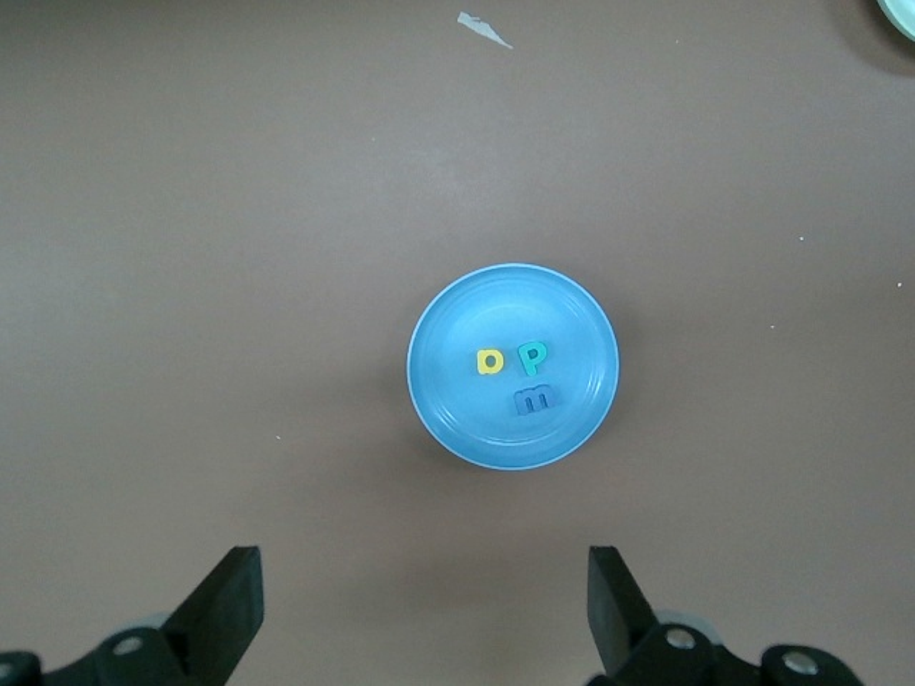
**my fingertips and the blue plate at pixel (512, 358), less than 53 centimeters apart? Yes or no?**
Yes

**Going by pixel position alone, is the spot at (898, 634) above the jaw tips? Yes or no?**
No

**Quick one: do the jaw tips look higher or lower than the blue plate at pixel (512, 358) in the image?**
Lower

